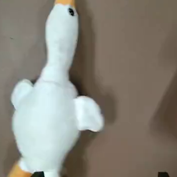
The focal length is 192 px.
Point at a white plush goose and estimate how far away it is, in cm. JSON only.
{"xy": [47, 120], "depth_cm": 27.1}
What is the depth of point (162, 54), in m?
0.324
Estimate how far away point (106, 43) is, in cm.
32.2
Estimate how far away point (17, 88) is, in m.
0.314
